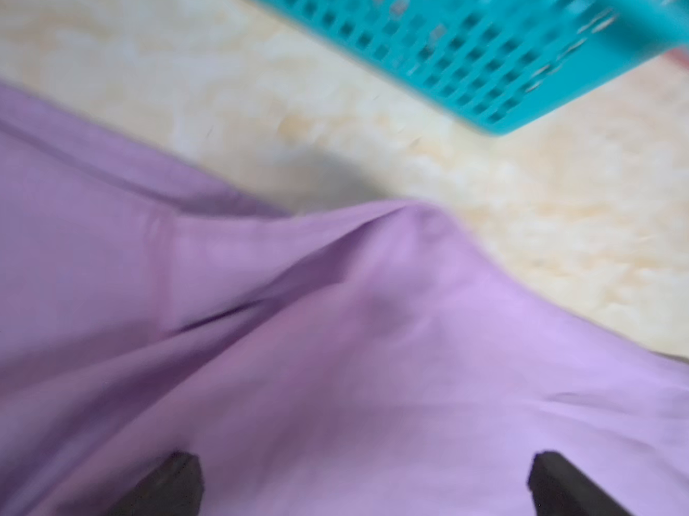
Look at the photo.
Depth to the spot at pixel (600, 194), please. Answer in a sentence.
The depth is 23.6 cm.
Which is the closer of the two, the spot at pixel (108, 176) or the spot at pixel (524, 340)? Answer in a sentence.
The spot at pixel (108, 176) is closer.
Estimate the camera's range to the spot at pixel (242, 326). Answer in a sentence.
I'd say 14.3 cm.
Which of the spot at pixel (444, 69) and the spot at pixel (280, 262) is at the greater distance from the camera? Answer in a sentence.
The spot at pixel (444, 69) is further.
